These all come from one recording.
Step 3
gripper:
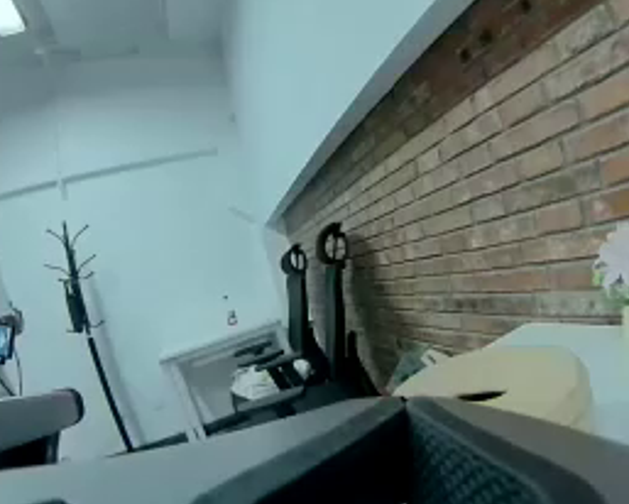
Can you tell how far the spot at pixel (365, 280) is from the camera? Roughly 1.68 m.
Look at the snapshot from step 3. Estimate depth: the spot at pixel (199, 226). Close to 3.05 m.
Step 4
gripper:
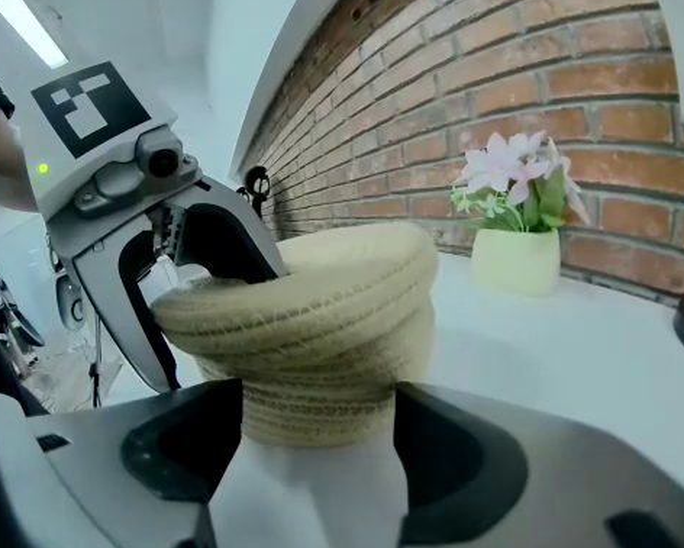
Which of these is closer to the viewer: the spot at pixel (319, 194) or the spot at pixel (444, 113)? The spot at pixel (444, 113) is the nearer one.
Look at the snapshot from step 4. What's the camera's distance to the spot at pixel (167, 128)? Estimated at 0.09 m.
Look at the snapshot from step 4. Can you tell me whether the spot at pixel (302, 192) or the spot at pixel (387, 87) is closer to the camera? That's the spot at pixel (387, 87).
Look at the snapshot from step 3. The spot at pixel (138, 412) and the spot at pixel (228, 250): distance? I'd say 1.44 m.
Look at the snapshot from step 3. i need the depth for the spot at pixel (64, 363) Roughly 2.67 m.
